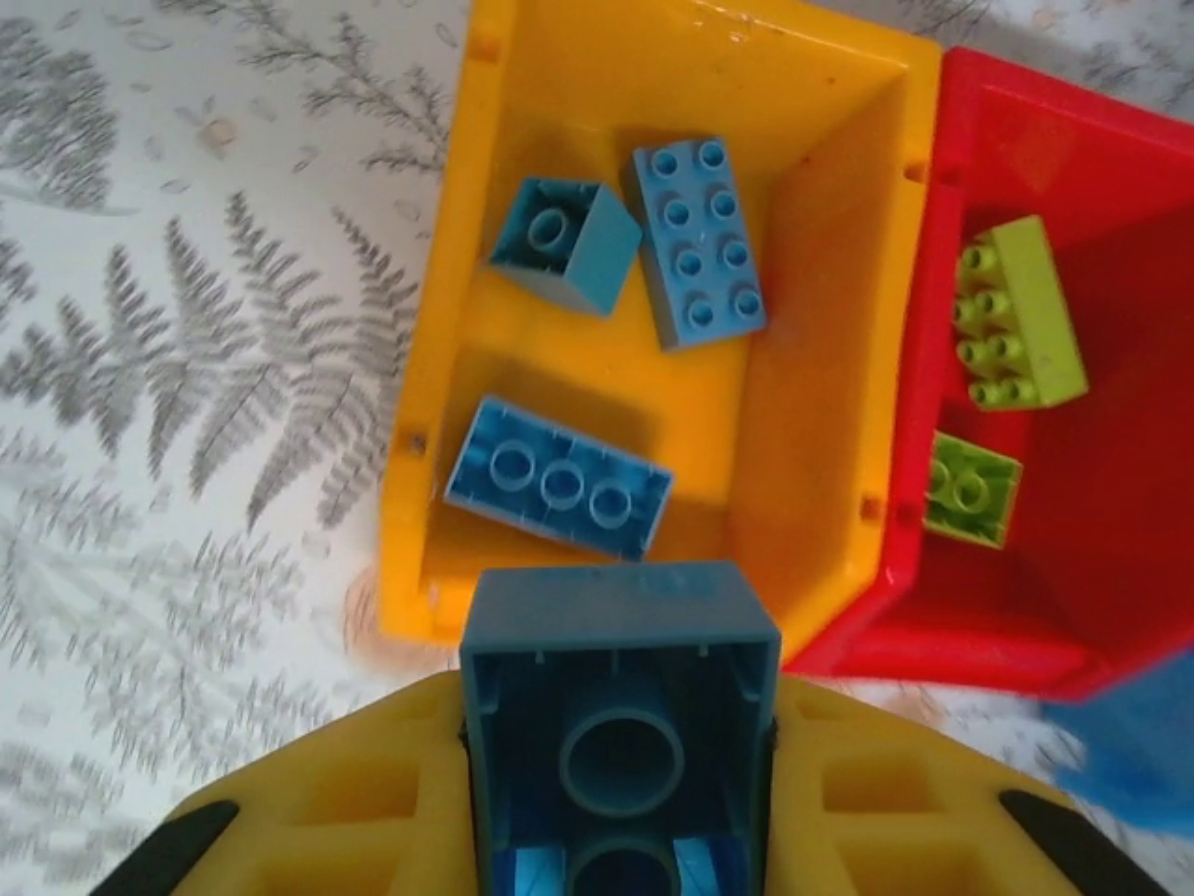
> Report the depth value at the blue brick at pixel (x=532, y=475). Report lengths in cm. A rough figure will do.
22
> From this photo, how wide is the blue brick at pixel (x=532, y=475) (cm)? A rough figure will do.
3
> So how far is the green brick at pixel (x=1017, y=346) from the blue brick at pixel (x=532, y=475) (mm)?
172
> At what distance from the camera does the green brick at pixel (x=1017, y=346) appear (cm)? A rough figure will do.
25
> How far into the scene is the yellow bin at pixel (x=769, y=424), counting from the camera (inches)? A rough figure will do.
9
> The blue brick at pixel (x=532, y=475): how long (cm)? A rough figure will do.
6
